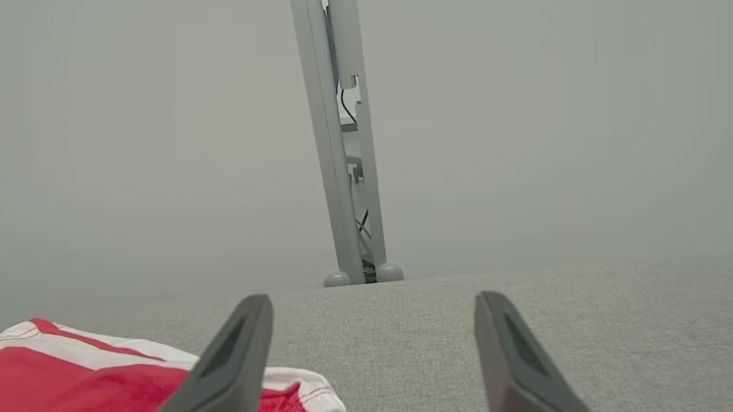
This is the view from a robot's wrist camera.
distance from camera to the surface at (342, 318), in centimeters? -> 36.5 cm.
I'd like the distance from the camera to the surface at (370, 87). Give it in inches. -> 26.0 in.
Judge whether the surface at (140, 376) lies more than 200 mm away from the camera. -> Yes.
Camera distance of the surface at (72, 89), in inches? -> 25.8 in.
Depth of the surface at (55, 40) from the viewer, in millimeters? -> 638 mm.
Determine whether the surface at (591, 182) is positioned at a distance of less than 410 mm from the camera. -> No.
